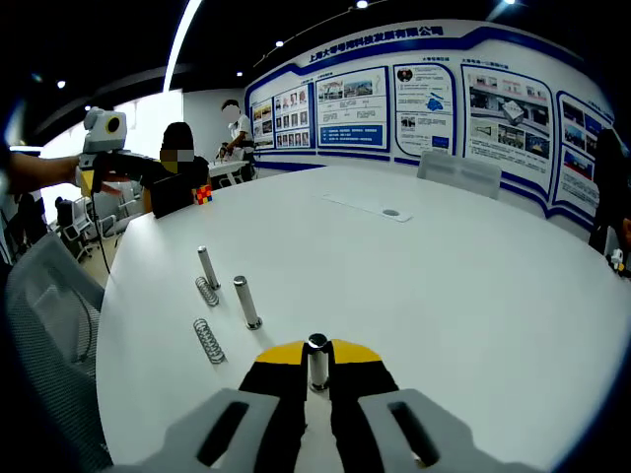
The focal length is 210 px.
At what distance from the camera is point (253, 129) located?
3905 mm

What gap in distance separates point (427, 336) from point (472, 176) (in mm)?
895

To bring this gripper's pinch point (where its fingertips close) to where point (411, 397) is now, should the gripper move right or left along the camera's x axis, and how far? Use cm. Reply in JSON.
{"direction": "right", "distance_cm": 2.6}

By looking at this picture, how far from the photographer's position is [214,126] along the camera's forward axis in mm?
3647

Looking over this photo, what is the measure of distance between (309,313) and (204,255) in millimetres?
135

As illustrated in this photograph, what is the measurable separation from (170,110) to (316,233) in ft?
15.780

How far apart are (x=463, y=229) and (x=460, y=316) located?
0.280 meters

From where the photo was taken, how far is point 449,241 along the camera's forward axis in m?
0.326

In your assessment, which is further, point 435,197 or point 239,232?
point 435,197

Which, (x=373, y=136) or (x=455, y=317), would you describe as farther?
(x=373, y=136)

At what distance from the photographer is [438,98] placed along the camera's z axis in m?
1.378

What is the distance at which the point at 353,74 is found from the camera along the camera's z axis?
1.887 m

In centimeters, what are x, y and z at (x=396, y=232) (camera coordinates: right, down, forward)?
(14.4, -2.2, 36.8)

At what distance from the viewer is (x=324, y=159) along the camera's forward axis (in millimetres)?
2825

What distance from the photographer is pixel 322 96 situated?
92.43 inches

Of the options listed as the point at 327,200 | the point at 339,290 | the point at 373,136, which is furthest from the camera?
the point at 373,136

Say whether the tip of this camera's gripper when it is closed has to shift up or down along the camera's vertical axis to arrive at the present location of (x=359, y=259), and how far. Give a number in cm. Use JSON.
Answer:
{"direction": "up", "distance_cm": 4.0}

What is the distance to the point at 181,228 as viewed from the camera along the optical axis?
433 millimetres

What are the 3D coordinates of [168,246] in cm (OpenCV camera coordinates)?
(-31.1, 0.6, 34.8)

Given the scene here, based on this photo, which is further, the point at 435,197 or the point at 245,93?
the point at 245,93

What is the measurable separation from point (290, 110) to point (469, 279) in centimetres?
357.7

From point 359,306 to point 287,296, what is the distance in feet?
0.264

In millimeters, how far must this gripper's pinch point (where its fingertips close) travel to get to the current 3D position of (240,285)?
82

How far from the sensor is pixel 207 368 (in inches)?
5.47

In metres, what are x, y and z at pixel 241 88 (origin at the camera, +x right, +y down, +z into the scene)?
(-1.847, -3.689, 3.647)

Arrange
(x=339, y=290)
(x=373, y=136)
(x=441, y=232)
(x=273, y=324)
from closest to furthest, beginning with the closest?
(x=273, y=324)
(x=339, y=290)
(x=441, y=232)
(x=373, y=136)

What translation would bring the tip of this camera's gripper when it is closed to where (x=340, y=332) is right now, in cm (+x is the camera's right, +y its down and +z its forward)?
(1.6, 2.0, 5.4)
